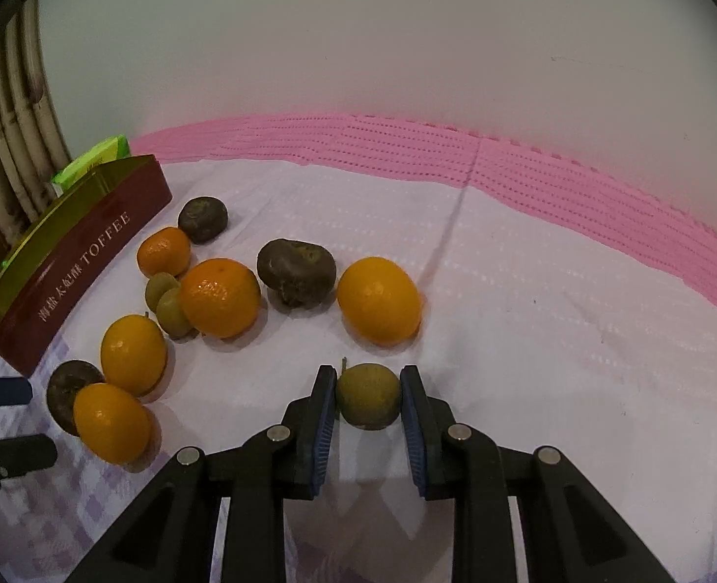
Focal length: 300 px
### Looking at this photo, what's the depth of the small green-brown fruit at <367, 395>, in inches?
I'd estimate 4.2 inches.

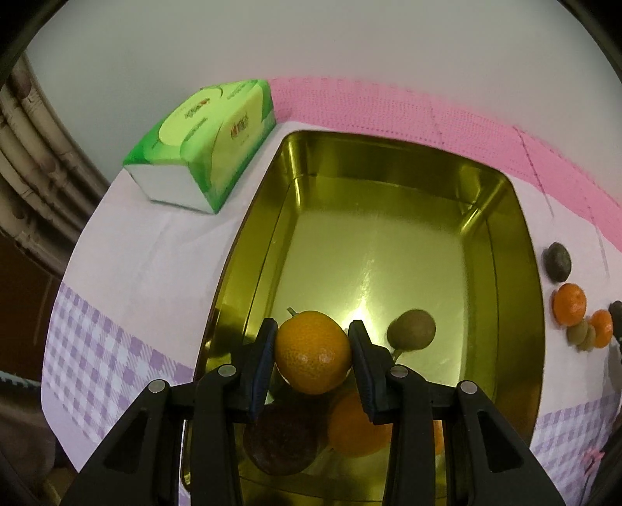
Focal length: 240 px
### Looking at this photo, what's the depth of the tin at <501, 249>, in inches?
I'd estimate 5.5 inches.

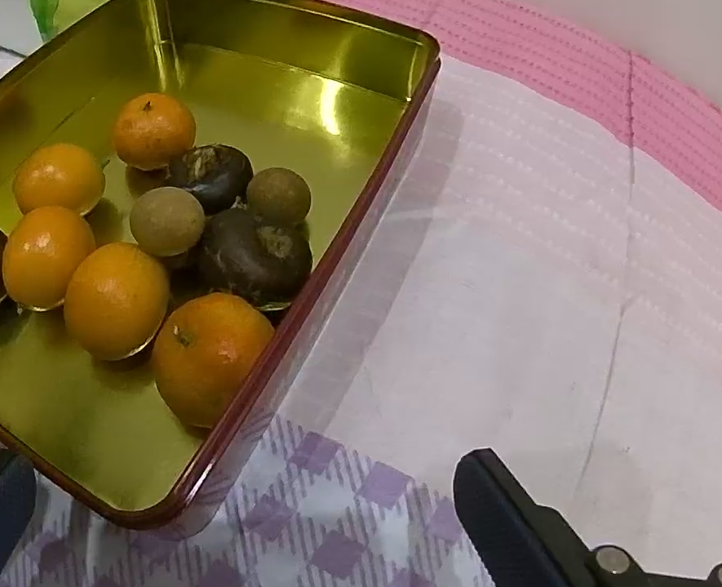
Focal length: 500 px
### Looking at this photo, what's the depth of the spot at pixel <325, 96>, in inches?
I'd estimate 9.9 inches.

